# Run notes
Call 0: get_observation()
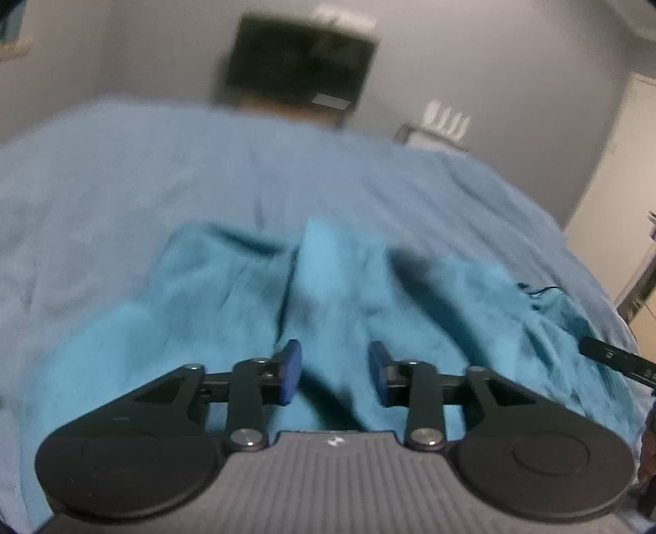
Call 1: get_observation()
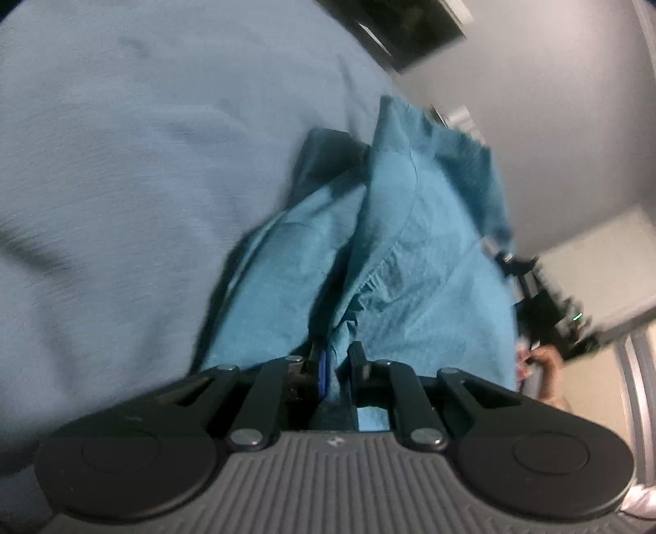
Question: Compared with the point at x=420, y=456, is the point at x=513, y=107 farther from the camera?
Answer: yes

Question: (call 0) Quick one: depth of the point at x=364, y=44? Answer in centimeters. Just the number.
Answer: 156.6

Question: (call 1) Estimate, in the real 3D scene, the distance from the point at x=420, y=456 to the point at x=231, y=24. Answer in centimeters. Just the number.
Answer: 40.7

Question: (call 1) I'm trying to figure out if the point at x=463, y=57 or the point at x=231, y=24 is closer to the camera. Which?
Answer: point at x=231, y=24

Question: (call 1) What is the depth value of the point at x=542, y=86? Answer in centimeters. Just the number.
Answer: 158.9

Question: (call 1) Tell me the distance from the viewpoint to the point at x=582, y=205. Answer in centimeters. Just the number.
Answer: 225.4

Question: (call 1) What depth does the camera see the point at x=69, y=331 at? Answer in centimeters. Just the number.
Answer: 9.0

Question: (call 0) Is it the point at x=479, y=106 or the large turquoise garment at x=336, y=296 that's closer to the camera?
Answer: large turquoise garment at x=336, y=296

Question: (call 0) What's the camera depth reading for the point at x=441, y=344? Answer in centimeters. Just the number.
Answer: 27.5

